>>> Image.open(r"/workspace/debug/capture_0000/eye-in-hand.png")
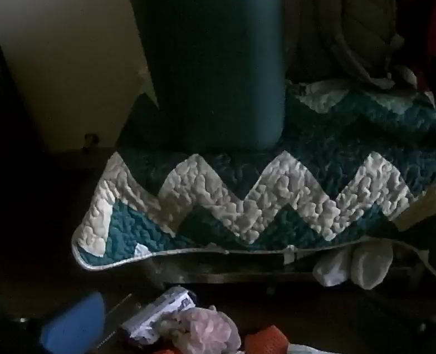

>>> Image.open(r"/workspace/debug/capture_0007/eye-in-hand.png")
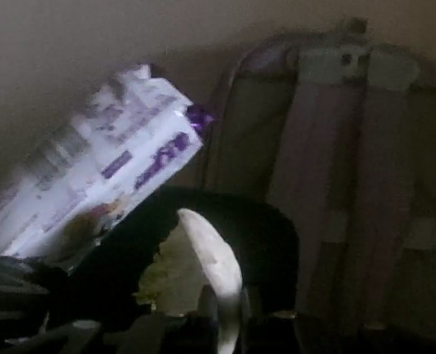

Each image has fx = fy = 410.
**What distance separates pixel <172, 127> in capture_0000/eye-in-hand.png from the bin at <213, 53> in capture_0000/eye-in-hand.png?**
roughly 170 millimeters

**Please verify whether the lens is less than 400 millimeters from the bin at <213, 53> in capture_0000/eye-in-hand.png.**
no

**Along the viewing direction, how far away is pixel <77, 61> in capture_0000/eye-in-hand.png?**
roughly 1126 millimeters

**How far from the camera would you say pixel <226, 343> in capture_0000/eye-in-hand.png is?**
roughly 771 millimeters

